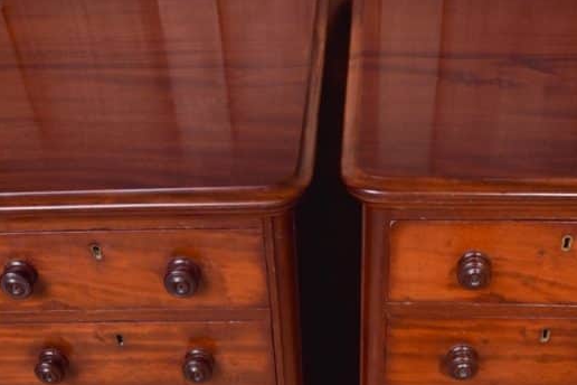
Query: How far would I have to move to get from the turned wooden knob @ (182, 278) to point (469, 316) in a straight line? Round it. Reply in plain English.
Result: The real-world distance between the turned wooden knob @ (182, 278) and point (469, 316) is approximately 36 cm.
Query: How far does the camera sit from point (236, 293)? Round it. Reply in plain English.
Result: The distance between the lens and point (236, 293) is 140 cm.
Query: Say the depth of the turned wooden knob @ (182, 278). Round it. Reply in plain English.
Result: Seen from the camera, the turned wooden knob @ (182, 278) lies at a depth of 136 cm.
Query: How far does the camera sit from point (276, 332)? Round it. Reply in plain English.
Result: Along the camera's viewing axis, point (276, 332) is 144 cm out.
Query: What's the depth to point (469, 316)? Round it. Reply in plain English.
Result: The depth of point (469, 316) is 141 cm.
Query: What depth does the camera see point (143, 33) at? Round it. Reply in plain English.
Result: The camera depth at point (143, 33) is 156 cm.
